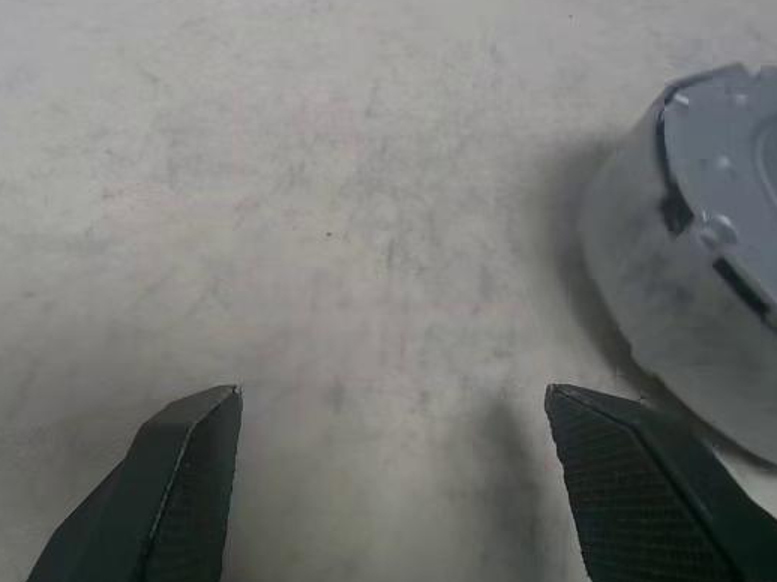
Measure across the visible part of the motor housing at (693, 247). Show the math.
True span ~ 7.0 cm
Edges: (693, 75), (693, 413)
Apparent span = 413 - 75 = 338 px
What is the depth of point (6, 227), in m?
0.12
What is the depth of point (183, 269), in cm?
11.9
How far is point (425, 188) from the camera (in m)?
0.14
